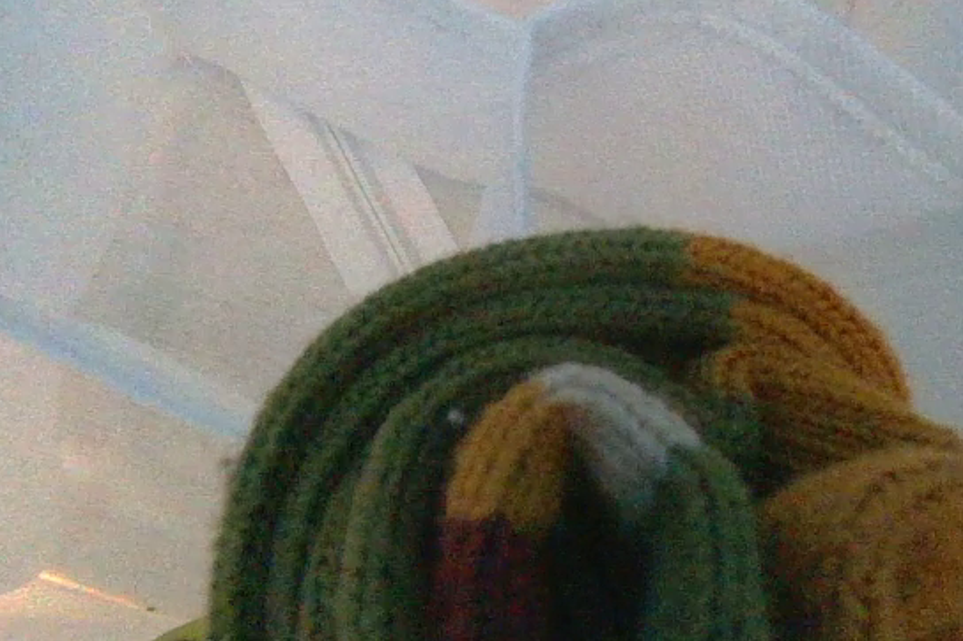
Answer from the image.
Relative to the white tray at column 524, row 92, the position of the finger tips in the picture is lower.
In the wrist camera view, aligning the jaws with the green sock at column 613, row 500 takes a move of 0.4 centimetres to the right and 2.8 centimetres up.
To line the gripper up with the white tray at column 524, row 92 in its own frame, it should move 1.2 centimetres to the left and 4.5 centimetres up.
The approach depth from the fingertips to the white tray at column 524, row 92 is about 11.5 centimetres.
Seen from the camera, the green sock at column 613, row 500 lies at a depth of 6.5 centimetres.
